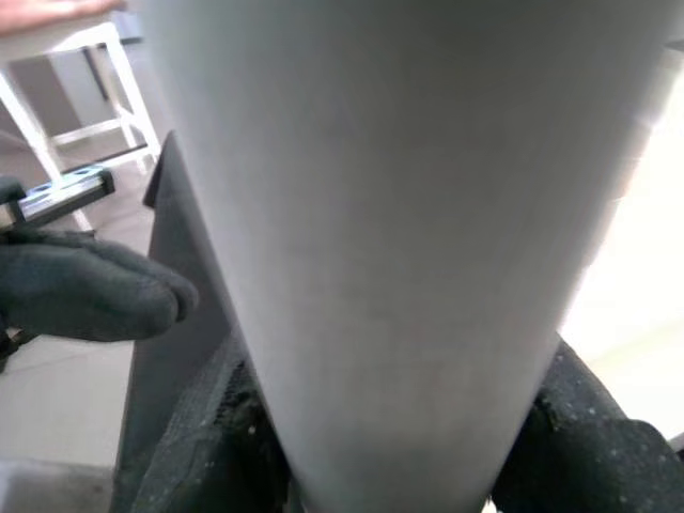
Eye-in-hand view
Q1. What's the camera depth reading for the leg at (395,213)? (Unit: centimeters) Round it.
A1. Around 4 centimeters.

Q2. Judging from the image, how far is the spot at pixel (588,257) from the leg at (395,213)? (Unit: centimeters) Round it.
A2. Around 3 centimeters.

Q3. From where the camera sits, does the spot at pixel (314,105) lie nearer than the spot at pixel (265,436)?
A3. Yes.

Q4. Find the distance between the spot at pixel (314,105) and the spot at pixel (573,214). (Unit: centimeters) Round it.
A4. Around 3 centimeters.

